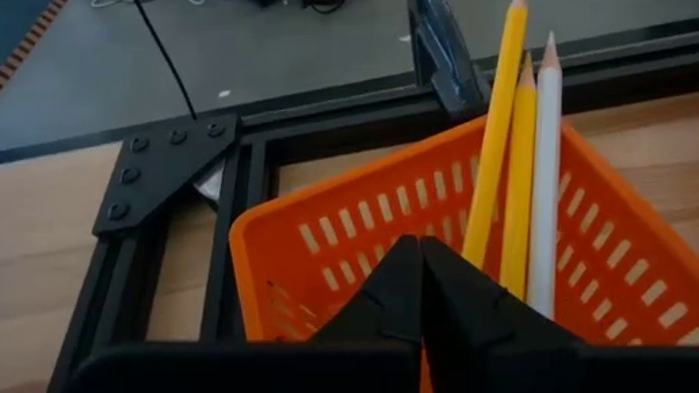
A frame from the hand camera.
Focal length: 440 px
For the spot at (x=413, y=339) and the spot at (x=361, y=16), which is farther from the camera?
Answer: The spot at (x=361, y=16).
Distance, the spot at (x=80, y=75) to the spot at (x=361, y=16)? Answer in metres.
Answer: ~1.22 meters.
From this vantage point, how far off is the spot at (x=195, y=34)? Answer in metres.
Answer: ~1.92 meters.
